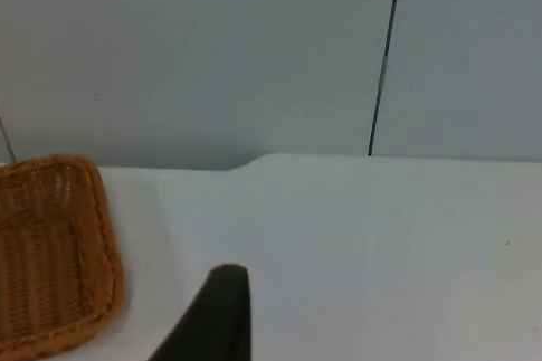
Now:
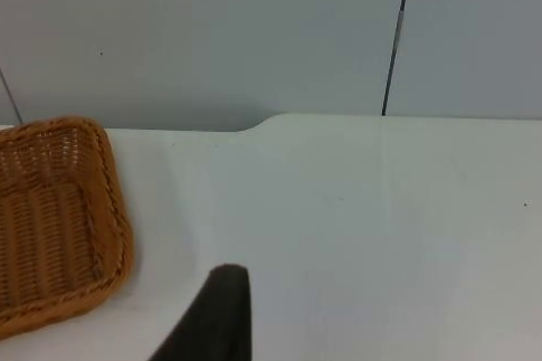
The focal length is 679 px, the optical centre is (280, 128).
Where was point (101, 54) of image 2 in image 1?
[95, 93]
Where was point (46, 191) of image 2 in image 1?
[38, 228]
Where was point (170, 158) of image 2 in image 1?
[161, 195]
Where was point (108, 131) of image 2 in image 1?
[101, 169]
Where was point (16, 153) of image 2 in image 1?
[9, 190]
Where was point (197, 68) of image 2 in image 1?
[189, 108]
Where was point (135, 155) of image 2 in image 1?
[127, 193]
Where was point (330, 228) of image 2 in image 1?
[317, 265]
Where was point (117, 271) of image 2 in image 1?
[108, 306]
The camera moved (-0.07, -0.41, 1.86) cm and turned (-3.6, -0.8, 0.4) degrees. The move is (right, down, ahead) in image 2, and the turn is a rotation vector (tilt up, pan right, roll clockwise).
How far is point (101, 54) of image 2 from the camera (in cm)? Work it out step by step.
Same point in image 1: (95, 93)
Lens distortion: small
With the camera's turn undone = (95, 93) rotated by (3.6, 0.8, -0.4) degrees = (104, 52)
Shift in x = 104 - 101 = 3 px, too small to triangulate
Depth ≈ 69.6 cm
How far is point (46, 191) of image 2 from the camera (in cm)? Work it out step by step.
Same point in image 1: (38, 228)
Lens distortion: small
With the camera's turn undone = (38, 228) rotated by (3.6, 0.8, -0.4) degrees = (51, 186)
Shift in x = 51 - 46 = 5 px, too small to triangulate
Depth ≈ 66.3 cm
